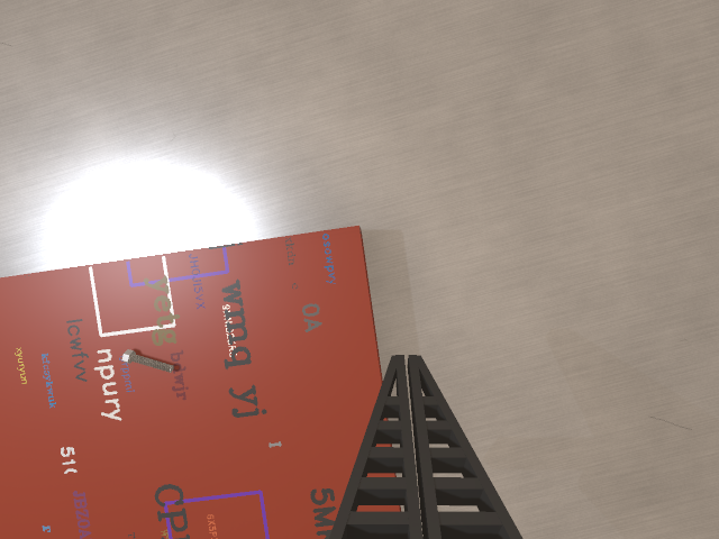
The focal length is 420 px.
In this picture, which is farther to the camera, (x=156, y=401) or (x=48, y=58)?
(x=48, y=58)

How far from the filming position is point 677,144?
0.185 meters

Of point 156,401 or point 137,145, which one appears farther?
point 137,145

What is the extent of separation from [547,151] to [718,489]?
16.8 centimetres

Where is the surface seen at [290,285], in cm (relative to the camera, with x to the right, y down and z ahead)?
(-2.7, 0.6, 16.7)

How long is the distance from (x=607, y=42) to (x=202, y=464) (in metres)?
0.247

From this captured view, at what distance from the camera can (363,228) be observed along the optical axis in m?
0.191

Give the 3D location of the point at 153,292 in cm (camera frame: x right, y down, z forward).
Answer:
(-8.2, 0.9, 16.9)

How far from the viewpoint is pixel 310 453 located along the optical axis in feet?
0.553

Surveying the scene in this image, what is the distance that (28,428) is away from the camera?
173mm

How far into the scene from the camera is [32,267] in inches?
7.78

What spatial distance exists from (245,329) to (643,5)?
0.218m

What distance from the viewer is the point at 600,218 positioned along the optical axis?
0.187 meters

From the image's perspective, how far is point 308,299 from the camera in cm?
16.7

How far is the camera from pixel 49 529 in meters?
0.174

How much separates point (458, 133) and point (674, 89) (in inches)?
3.72

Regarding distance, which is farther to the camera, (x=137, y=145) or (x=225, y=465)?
(x=137, y=145)
